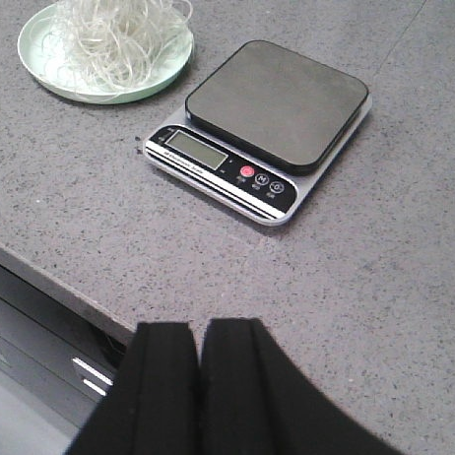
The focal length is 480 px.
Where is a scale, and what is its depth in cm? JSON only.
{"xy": [253, 138], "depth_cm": 42.1}
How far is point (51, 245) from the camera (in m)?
0.388
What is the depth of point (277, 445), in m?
0.075
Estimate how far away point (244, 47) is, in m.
0.497
